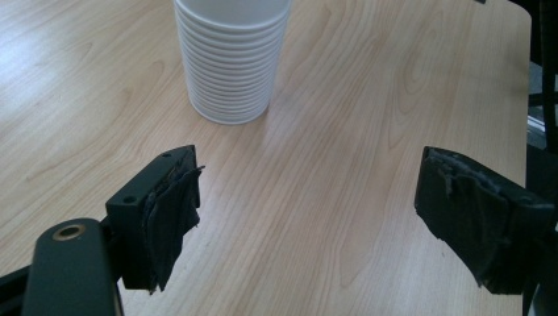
**Question:** Is the surface at (409, 112) further back in the scene than the surface at (227, 290)?
A. Yes
B. No
**Answer:** A

**Question:** Where along the depth axis is the surface at (390, 156), counting from the camera?
A. 18.2 in
B. 9.9 in
C. 5.4 in
**Answer:** B

**Question:** how far past the surface at (26, 25) is the surface at (459, 77), depth-wise
A. 3.6 in
B. 2.4 in
**Answer:** B

**Question:** How far from the camera would you say the surface at (459, 166) is?
A. 3.2 in
B. 4.7 in
**Answer:** A

**Question:** Work out how far the surface at (26, 25) is from the surface at (492, 16).
A. 2.6 in
B. 10.6 in
C. 21.3 in
D. 5.2 in
**Answer:** C

**Question:** Are the camera and the surface at (492, 16) separated by more than 10 in?
A. Yes
B. No
**Answer:** A

**Question:** The surface at (459, 77) and the surface at (459, 166): distance?
A. 11.7 in
B. 19.3 in
**Answer:** A

